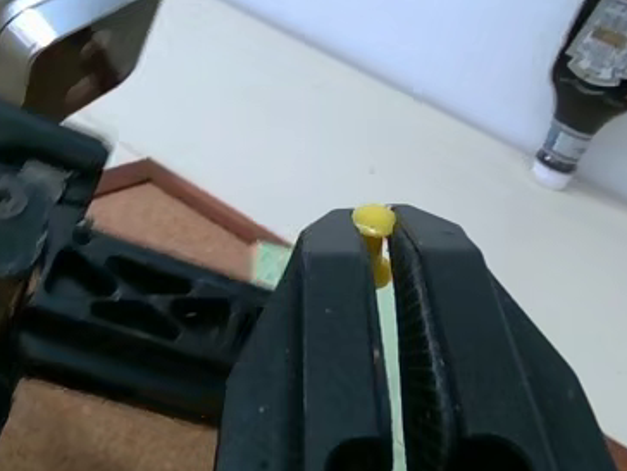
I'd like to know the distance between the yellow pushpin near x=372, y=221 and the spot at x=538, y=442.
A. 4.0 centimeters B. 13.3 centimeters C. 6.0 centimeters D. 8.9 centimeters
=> A
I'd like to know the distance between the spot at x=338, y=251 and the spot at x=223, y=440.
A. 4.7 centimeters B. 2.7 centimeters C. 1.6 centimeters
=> B
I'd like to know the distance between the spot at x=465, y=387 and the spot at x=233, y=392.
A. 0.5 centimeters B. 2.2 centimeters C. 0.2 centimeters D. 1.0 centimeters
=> B
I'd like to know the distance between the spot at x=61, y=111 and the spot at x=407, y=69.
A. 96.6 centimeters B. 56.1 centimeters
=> B
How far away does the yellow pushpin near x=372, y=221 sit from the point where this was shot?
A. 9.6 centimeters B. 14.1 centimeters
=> A
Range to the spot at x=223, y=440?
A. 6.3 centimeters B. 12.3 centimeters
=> A
